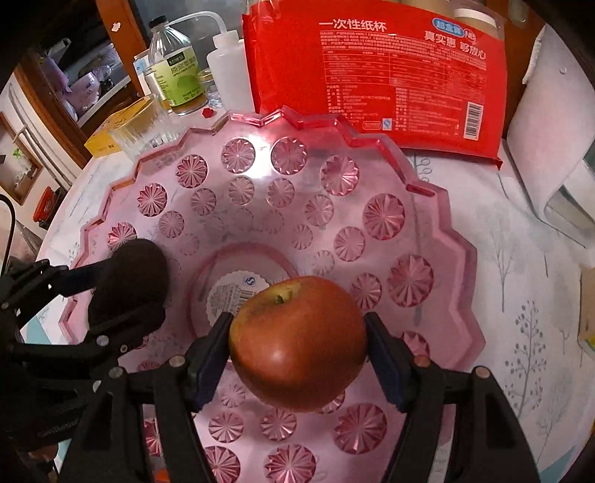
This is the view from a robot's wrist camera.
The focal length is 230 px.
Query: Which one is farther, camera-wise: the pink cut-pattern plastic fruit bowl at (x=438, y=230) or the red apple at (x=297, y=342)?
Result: pink cut-pattern plastic fruit bowl
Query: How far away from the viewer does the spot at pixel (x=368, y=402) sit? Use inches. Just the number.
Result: 3.7
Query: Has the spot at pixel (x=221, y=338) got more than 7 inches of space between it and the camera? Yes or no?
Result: No
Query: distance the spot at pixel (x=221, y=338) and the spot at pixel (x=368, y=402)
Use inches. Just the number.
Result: 3.2
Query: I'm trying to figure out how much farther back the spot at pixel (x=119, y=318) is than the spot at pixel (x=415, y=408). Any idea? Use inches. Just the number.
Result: 1.5
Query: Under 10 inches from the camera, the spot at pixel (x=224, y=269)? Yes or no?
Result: Yes
